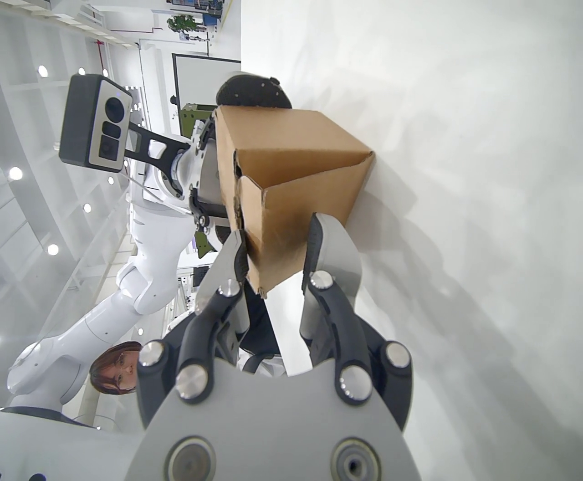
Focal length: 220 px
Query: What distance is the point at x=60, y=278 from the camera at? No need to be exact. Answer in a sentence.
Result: It's roughly 379 cm from the lens.
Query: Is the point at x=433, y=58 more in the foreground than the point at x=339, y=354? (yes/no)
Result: No
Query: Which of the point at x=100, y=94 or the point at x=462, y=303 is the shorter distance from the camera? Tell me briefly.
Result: Should be the point at x=462, y=303.
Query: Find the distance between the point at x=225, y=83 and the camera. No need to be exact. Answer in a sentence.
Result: That's 14 cm.
